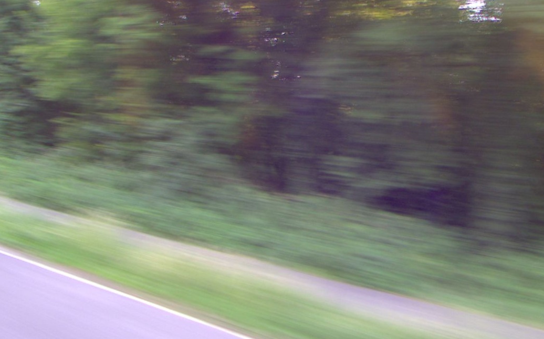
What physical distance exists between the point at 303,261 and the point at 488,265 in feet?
10.8

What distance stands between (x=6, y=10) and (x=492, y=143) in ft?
58.4

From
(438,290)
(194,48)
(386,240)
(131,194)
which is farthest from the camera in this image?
(194,48)

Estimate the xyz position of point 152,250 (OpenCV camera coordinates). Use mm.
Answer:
(-1633, 1081, 7349)

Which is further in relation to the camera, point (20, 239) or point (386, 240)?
point (386, 240)

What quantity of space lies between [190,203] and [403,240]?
518 cm

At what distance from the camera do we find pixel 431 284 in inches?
321

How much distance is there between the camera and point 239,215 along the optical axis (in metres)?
11.4

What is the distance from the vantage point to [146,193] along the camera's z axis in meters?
12.1

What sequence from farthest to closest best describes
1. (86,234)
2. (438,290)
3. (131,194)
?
(131,194) > (438,290) > (86,234)

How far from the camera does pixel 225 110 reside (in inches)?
558

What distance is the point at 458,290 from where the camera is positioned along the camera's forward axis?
8651mm

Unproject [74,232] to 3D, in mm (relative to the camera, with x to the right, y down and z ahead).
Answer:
(-2979, 930, 8200)

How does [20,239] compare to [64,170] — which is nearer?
[20,239]

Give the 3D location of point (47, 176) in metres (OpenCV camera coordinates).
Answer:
(-6.34, 0.19, 15.44)

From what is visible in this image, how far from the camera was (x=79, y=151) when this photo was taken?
1674 centimetres

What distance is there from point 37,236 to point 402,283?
5839 mm

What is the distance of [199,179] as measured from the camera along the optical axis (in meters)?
12.5

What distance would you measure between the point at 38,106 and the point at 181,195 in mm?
10827

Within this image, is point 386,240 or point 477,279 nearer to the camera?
point 477,279

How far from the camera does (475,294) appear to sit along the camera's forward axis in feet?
26.2

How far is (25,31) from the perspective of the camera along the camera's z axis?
1967cm

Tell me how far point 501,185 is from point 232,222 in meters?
5.58
